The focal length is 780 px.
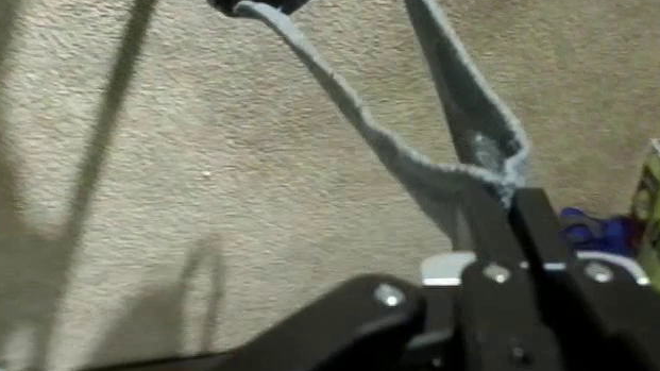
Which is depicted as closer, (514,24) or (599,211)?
(514,24)

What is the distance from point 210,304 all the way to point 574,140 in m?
0.743

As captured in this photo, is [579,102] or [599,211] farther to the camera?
[599,211]

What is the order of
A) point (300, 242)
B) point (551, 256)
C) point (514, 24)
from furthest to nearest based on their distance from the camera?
point (300, 242), point (514, 24), point (551, 256)

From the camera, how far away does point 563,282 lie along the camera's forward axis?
127mm

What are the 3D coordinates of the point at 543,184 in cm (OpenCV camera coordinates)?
(38.3, -0.2, 138.1)

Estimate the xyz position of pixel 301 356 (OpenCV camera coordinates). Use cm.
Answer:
(-0.4, 2.3, 10.6)

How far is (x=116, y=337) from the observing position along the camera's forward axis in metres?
1.556

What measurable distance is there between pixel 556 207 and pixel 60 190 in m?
0.876

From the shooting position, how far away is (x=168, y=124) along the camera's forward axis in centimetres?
129.4

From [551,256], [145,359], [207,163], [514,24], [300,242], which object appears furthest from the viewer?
[145,359]

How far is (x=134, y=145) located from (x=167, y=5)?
0.838 feet

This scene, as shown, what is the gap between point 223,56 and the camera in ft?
4.031

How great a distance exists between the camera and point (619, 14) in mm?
1200

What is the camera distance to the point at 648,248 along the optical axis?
131.6 cm

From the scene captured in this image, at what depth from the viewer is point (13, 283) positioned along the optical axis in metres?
1.468

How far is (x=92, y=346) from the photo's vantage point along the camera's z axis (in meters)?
1.564

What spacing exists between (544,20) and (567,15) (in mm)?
35

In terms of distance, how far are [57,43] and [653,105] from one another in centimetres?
96.8

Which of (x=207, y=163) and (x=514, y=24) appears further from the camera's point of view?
(x=207, y=163)

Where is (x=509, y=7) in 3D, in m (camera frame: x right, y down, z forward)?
(0.279, -0.276, 1.195)

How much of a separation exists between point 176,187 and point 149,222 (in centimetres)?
9.2

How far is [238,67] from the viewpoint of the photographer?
124.1cm
